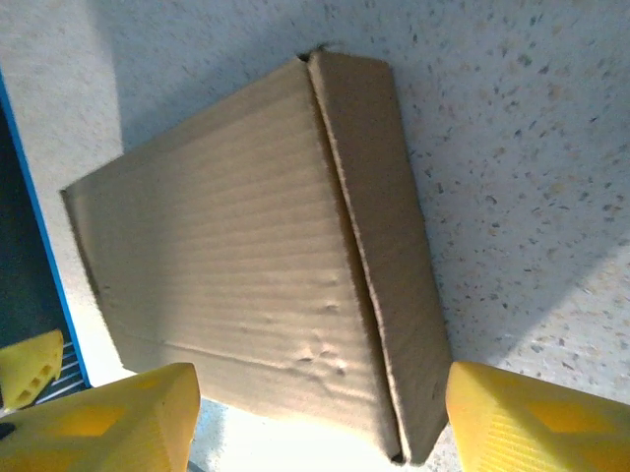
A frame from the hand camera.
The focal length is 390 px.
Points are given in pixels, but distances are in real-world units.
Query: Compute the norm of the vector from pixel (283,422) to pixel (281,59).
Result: Roughly 18.9 centimetres
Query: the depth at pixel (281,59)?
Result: Roughly 20.5 centimetres
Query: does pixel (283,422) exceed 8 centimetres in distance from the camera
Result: Yes
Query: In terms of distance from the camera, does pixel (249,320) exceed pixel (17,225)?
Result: No
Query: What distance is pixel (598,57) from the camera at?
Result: Roughly 12.4 centimetres
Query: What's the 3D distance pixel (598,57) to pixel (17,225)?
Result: Roughly 71.5 centimetres
